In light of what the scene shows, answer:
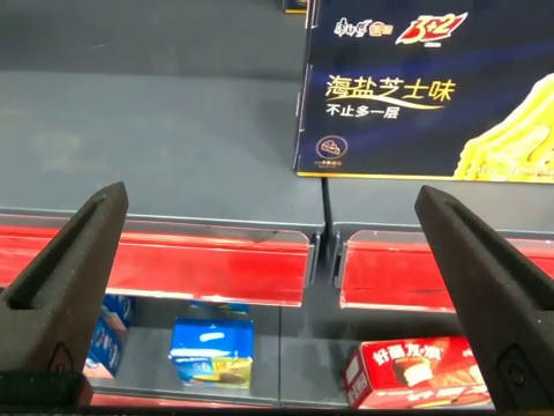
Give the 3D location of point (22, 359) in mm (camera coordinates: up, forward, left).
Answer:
(-27, 62, 45)

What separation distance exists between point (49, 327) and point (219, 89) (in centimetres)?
23.4

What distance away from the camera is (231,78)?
286mm

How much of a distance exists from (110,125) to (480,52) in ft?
0.70

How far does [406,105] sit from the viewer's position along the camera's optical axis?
18.8cm

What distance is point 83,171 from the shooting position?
0.720 ft

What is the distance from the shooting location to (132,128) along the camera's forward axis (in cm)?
24.5

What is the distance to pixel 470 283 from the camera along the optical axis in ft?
0.33

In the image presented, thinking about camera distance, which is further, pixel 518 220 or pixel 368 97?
pixel 518 220

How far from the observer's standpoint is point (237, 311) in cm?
54.0

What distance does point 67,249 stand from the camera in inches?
3.51

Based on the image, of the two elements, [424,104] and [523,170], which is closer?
[424,104]

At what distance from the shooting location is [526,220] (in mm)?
213

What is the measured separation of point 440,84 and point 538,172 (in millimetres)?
90

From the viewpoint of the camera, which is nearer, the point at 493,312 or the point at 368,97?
the point at 493,312

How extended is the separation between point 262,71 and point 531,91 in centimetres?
17.8

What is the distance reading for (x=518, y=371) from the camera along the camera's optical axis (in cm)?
8.2

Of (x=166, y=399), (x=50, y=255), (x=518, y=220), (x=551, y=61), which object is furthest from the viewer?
(x=166, y=399)

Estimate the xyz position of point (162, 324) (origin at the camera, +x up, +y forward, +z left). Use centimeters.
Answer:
(-17.7, 56.2, 17.5)

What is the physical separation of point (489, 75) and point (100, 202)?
0.17 metres

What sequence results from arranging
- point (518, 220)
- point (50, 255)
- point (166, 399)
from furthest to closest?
point (166, 399), point (518, 220), point (50, 255)

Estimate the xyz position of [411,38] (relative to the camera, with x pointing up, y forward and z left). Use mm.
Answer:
(71, 163, -56)

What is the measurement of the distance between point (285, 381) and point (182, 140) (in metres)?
0.41
